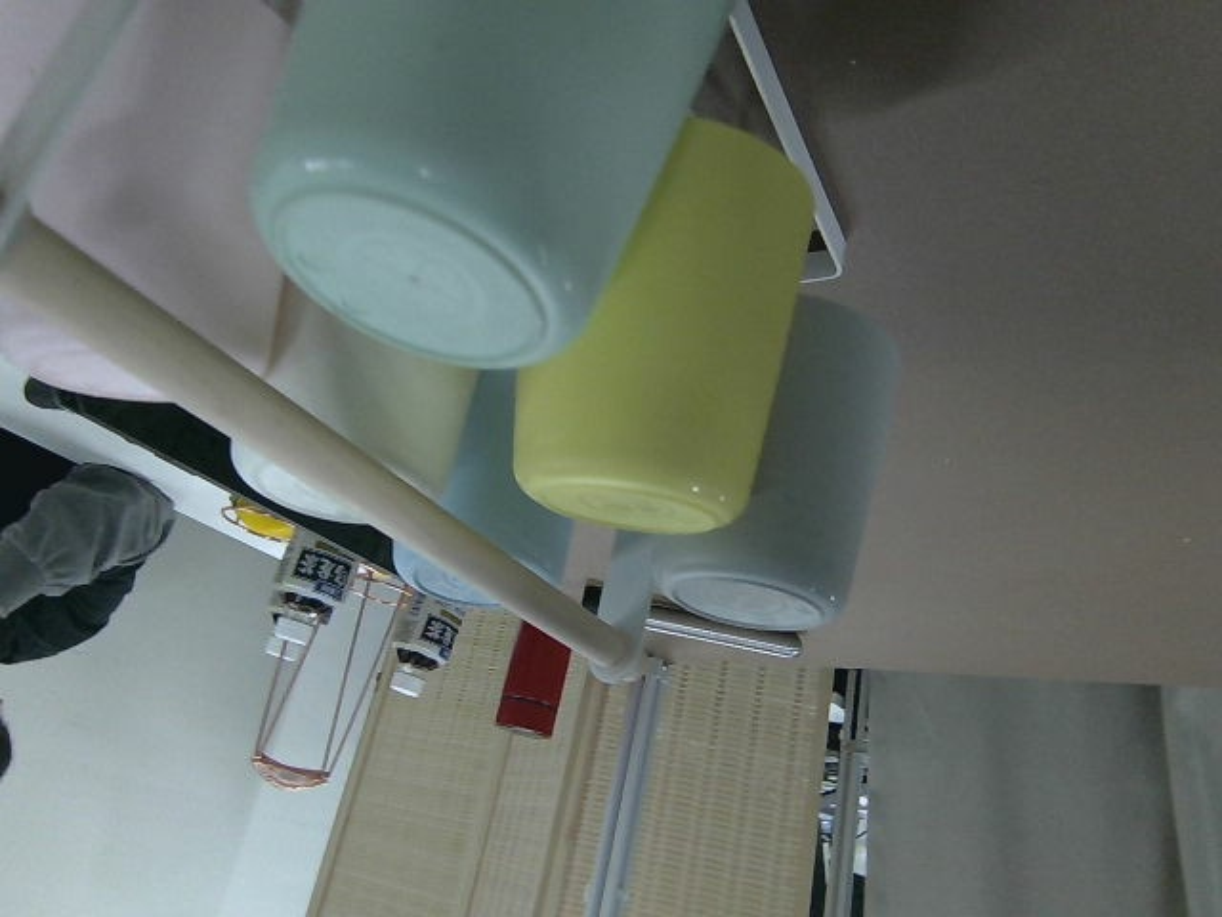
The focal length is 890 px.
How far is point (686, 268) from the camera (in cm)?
19.4
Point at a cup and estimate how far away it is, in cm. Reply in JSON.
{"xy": [638, 434], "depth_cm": 18.9}
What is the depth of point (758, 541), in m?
0.235
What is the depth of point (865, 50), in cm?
26.9
